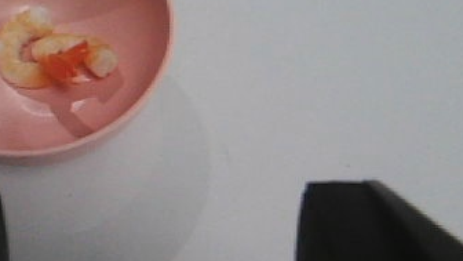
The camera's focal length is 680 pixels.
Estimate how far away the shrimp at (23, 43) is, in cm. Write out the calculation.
True span: about 4.1 cm
Edge pixels: (23, 11), (23, 87)
Apparent span = 87 - 11 = 76 px
Depth = focal length * true span / apparent span = 680 * 4.1 / 76 = 36.7 cm
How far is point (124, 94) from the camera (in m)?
0.340
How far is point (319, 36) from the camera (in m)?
0.384
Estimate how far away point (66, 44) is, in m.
0.348
